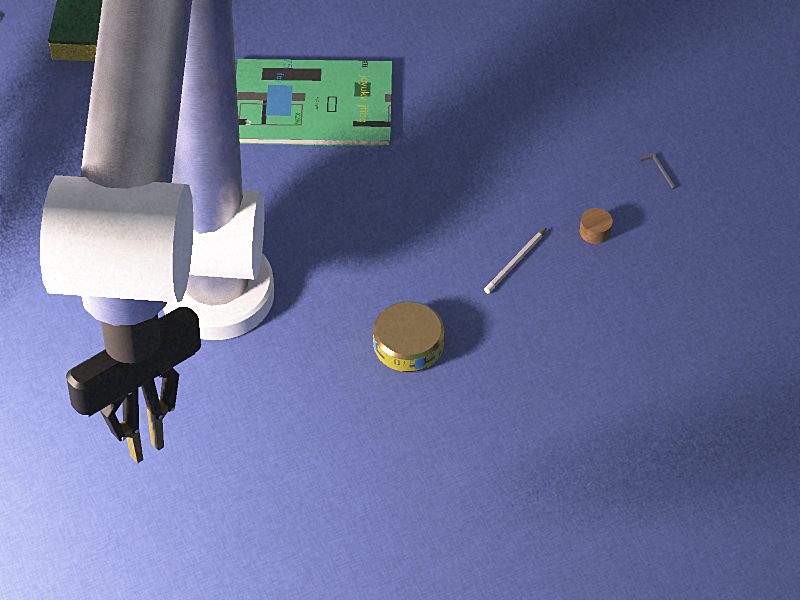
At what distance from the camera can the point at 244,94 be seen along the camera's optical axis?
8.043 feet

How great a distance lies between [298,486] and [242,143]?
523mm

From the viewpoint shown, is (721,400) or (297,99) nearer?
(721,400)

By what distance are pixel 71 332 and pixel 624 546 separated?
27.97 inches

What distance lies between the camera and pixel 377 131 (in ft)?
7.92

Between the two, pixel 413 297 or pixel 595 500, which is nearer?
pixel 595 500

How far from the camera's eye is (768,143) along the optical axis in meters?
2.42

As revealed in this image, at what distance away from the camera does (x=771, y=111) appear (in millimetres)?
2452

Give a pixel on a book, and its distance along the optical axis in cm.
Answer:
[314,102], 244.4 cm

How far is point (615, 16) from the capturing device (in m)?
2.56

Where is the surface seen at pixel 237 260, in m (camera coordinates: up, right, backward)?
(0.045, -0.187, -2.125)

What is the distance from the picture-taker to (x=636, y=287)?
7.480ft

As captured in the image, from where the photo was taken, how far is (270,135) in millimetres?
2409

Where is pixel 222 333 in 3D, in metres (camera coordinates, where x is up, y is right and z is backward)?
(-0.040, -0.213, -2.216)

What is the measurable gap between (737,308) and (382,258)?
1.448ft

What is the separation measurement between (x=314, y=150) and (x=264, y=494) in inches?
20.37

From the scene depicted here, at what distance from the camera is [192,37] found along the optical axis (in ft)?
6.30

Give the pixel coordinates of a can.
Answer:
[408, 336]

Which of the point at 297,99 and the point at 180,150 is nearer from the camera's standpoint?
the point at 180,150
